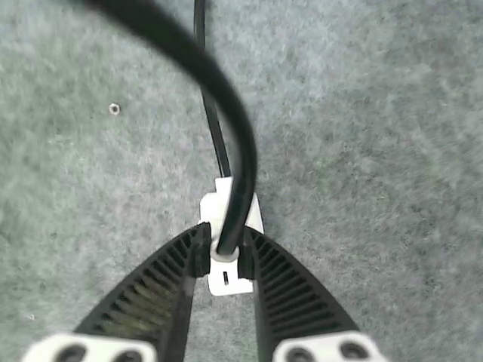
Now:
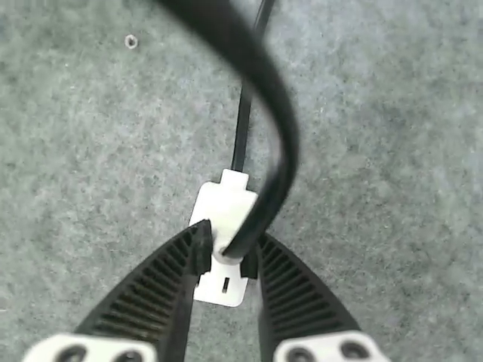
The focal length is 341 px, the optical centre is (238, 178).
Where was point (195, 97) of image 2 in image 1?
[178, 137]
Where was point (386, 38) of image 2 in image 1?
[327, 32]
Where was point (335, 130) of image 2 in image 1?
[307, 127]
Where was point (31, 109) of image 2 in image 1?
[56, 187]
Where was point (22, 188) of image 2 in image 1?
[66, 249]
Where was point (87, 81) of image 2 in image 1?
[91, 151]
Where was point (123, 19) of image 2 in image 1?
[103, 94]
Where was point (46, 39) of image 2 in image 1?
[51, 128]
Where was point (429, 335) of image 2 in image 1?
[458, 286]
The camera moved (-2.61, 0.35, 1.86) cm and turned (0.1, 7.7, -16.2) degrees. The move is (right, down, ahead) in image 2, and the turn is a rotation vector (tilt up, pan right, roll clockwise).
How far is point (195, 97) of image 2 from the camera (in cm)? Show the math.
Match in image 1: (178, 137)
Lens distortion: small
With the camera's turn undone = (178, 137) rotated by (-0.1, -7.7, 16.2) degrees = (144, 114)
Parallax in x = 144 − 195 = -51 px
Pixels from centre = 144 − 238 = -94 px
Depth = (focal length × move right − pixels from centre × move ahead) / parallax = (341 × (-2.61) − (-94) × 1.86) / (-51) = (-890.01 − (-174.84)) / (-51) = -715.17 / (-51) = 14.0 cm
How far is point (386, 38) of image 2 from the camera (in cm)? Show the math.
Match in image 1: (327, 32)
Lens distortion: small
With the camera's turn undone = (327, 32) rotated by (-0.1, -7.7, 16.2) degrees = (315, 61)
Parallax in x = 315 − 386 = -71 px
Pixels from centre = 315 − 238 = 77 px
Depth = (focal length × move right − pixels from centre × move ahead) / parallax = (341 × (-2.61) − 77 × 1.86) / (-71) = (-890.01 − 143.22) / (-71) = -1033.23 / (-71) = 14.6 cm
